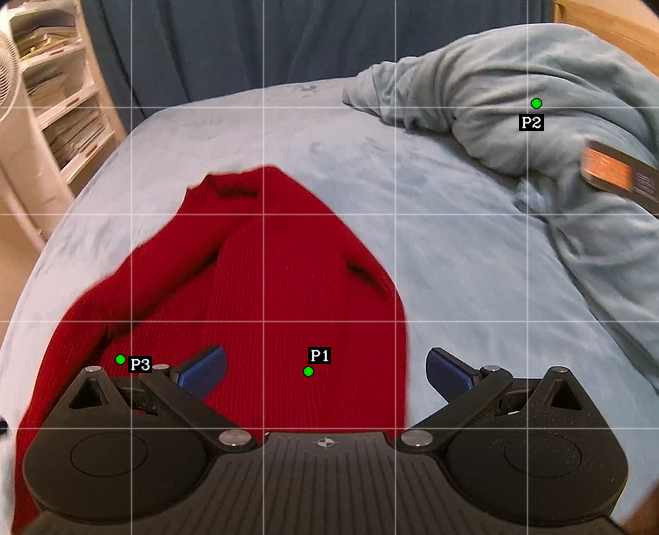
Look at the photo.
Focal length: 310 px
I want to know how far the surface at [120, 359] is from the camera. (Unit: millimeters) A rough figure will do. 275 mm
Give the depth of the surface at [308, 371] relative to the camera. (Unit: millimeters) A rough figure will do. 281 mm
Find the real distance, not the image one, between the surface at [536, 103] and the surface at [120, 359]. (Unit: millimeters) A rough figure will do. 695 mm
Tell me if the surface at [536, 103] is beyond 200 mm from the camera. Yes
